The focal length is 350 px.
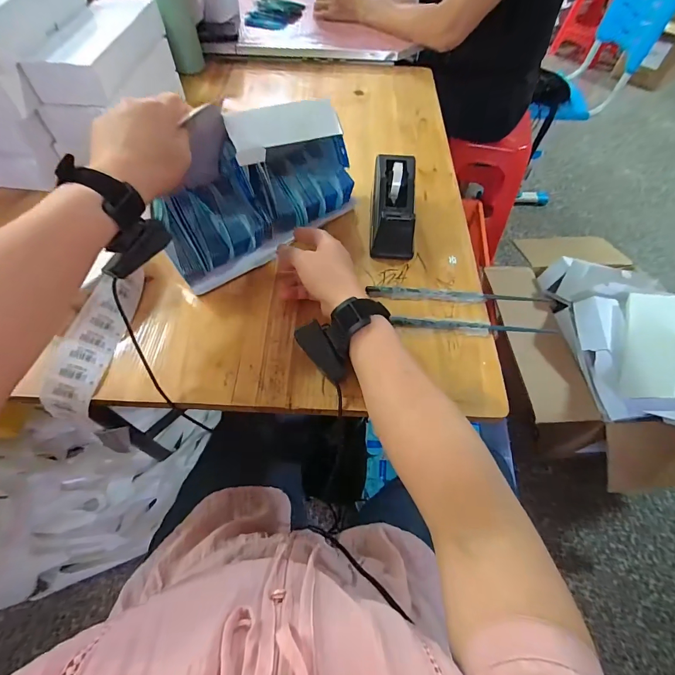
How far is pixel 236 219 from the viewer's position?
44.3 centimetres

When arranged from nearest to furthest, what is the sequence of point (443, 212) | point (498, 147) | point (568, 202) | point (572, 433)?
point (443, 212)
point (572, 433)
point (498, 147)
point (568, 202)

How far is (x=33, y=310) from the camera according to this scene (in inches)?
10.36

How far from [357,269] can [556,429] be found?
87.6 cm

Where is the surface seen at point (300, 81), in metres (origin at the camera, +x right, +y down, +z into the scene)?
(-0.083, -0.569, 0.789)

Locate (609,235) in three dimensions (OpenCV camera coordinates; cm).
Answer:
(125.4, -47.0, 163.9)

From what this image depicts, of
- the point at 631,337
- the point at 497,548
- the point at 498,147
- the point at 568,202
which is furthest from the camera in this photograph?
the point at 568,202

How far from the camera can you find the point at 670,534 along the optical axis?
0.97 m

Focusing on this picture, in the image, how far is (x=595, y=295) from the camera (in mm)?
858

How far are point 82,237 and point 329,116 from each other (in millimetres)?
350

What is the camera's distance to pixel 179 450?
104.6cm

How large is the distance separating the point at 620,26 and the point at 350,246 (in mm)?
1811

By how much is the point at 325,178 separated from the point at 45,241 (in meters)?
0.35

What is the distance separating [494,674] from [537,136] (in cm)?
179.8

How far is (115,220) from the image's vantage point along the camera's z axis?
30.4 cm

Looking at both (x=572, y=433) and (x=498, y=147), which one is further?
(x=498, y=147)

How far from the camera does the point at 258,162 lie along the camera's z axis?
427 millimetres

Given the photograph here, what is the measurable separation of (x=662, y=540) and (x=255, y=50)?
1659 millimetres

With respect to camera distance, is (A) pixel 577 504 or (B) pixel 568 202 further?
(B) pixel 568 202

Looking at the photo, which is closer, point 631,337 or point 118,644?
point 118,644

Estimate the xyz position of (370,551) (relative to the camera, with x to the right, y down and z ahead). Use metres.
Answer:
(0.043, 0.285, 0.472)

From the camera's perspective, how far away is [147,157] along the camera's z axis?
32.0cm

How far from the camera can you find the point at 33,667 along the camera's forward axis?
17.4cm
